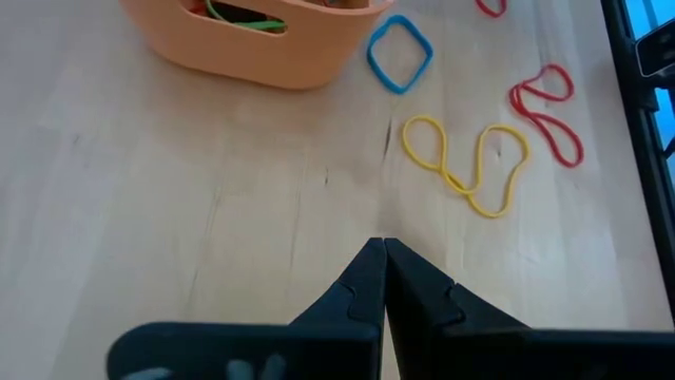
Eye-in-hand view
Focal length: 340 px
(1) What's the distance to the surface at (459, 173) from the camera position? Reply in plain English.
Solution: It's about 23.4 cm away.
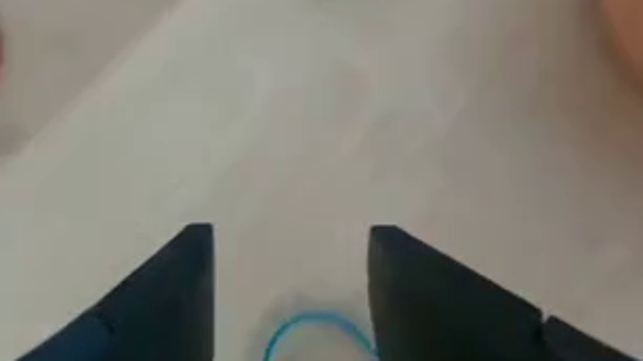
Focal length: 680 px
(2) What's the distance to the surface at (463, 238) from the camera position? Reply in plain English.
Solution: It's about 19.7 cm away.
